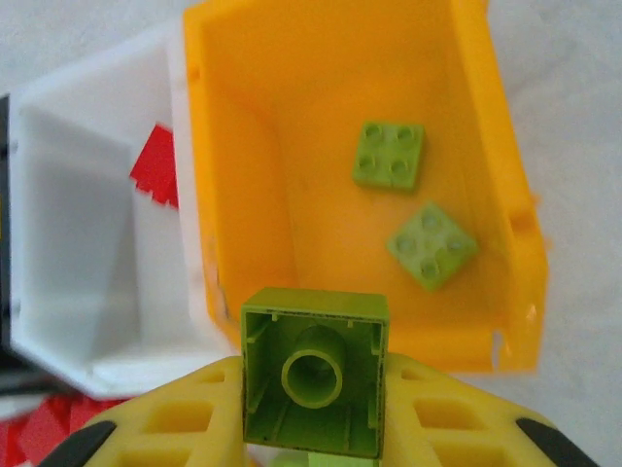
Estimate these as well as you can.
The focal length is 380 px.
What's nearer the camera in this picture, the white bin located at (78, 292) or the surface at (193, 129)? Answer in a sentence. From the camera's viewpoint, the closer of the white bin located at (78, 292) and the surface at (193, 129) is the surface at (193, 129).
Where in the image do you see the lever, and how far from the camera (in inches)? This photo doesn't show any lever.
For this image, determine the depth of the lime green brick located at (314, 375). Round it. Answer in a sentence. The lime green brick located at (314, 375) has a depth from the camera of 3 inches.
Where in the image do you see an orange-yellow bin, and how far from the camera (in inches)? (515, 224), 5 inches
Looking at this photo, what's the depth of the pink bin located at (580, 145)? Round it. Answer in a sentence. I can't answer that: there isn't a pink bin in the photo.
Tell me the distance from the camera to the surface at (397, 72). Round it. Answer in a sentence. The distance between the lens and the surface at (397, 72) is 8 inches.
